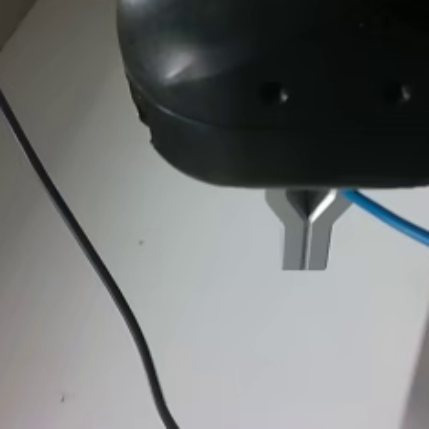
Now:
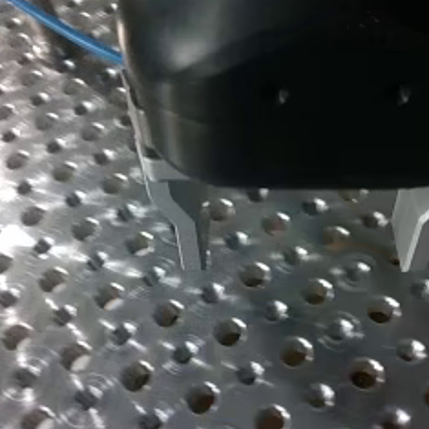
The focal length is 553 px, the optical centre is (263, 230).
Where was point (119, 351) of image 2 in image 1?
out of view
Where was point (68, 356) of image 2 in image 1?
out of view
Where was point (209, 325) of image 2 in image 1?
out of view
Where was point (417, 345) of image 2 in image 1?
out of view
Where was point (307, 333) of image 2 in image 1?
out of view
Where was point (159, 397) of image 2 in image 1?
out of view
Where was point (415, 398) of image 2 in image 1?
out of view
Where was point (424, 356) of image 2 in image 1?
out of view
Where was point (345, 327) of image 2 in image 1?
out of view
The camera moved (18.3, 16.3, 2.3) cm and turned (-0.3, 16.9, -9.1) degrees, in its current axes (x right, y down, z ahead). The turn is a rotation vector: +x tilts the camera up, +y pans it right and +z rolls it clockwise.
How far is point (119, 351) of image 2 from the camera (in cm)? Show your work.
Same point in image 1: out of view, so can't triangulate
Depth by eye ≈ 16.2 cm
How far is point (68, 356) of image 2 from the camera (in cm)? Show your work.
Same point in image 1: out of view, so can't triangulate
Depth by eye ≈ 16.2 cm
